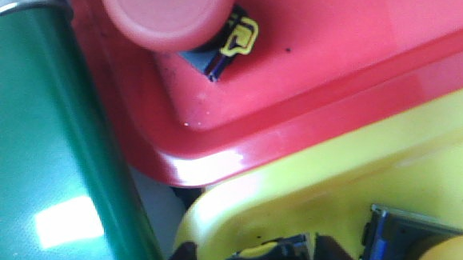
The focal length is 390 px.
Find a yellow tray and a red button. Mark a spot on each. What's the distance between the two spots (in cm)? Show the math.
Yellow tray: pixel (436, 160), depth ≈ 18.6 cm
Red button: pixel (164, 15), depth ≈ 11.3 cm
Offset across the image ≈ 11.8 cm
Depth offset = 18.6 − 11.3 = 7.3 cm
Distance = √(offset across the image² + depth offset²) = √(11.8² + 7.3²) = 13.9 cm
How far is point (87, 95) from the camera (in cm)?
12.9
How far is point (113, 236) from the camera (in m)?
0.12
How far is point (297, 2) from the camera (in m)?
0.19
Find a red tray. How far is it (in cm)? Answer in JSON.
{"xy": [349, 54], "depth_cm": 18.7}
